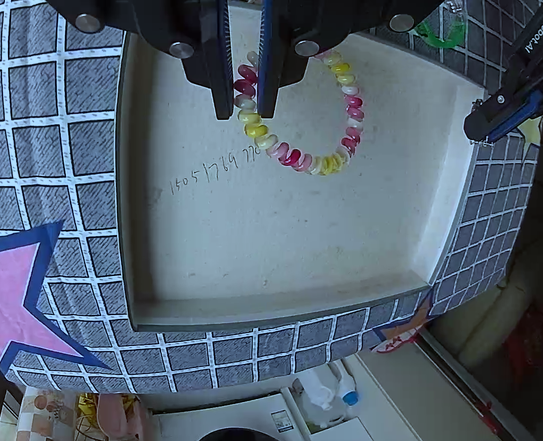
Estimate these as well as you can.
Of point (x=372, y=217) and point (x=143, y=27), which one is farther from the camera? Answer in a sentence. Comparing point (x=372, y=217) and point (x=143, y=27), the more distant object is point (x=372, y=217).
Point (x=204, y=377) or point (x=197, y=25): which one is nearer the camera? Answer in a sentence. Of point (x=204, y=377) and point (x=197, y=25), the shallower in depth is point (x=197, y=25).
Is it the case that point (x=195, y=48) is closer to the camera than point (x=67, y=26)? Yes
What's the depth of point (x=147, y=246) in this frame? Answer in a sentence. The distance from the camera to point (x=147, y=246) comes out to 0.199 meters.
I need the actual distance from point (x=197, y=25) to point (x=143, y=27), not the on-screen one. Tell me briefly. Going straight from point (x=197, y=25) to point (x=143, y=27) covers 0.014 meters.
